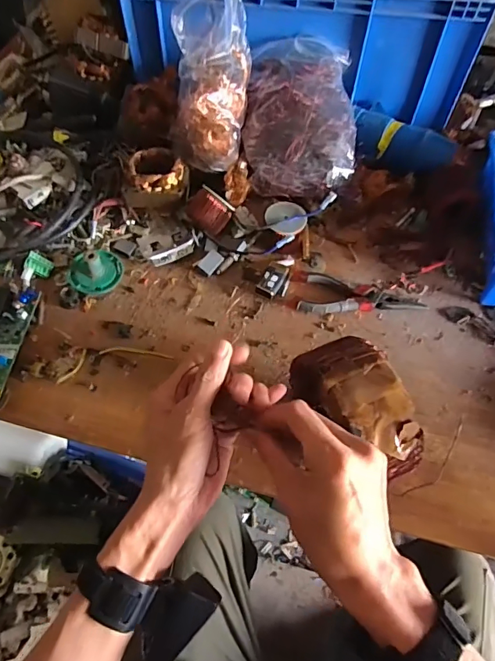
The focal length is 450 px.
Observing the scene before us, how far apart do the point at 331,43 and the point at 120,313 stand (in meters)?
0.442

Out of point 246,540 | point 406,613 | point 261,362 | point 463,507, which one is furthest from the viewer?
point 246,540

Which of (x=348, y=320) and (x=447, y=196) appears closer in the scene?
(x=348, y=320)

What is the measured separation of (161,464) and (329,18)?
58.3 cm

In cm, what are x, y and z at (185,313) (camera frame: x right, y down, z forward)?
(-7.7, -1.9, 55.2)

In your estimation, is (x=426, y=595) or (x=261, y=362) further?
(x=261, y=362)

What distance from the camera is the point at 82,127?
0.678 meters

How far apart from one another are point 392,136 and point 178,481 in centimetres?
54.3

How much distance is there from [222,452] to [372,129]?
1.632 ft

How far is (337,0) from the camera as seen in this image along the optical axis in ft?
1.918

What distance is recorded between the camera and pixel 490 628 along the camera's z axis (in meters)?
0.543

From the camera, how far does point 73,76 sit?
2.205 feet

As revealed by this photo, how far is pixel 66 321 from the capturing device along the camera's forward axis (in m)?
0.545

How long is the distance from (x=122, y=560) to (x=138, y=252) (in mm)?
392

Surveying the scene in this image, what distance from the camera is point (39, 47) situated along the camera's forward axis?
781 mm

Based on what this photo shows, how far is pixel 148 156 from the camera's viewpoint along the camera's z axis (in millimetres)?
613

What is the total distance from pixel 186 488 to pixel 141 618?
10.1 centimetres

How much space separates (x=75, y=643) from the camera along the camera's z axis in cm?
29.2

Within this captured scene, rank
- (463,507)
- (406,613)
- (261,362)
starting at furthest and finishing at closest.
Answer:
(261,362) > (463,507) > (406,613)

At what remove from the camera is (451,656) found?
26.8cm

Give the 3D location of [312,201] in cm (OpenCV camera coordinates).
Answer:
(8.5, -17.0, 62.2)

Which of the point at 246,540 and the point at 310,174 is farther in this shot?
the point at 246,540

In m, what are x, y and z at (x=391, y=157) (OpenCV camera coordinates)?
(0.195, -0.233, 0.649)
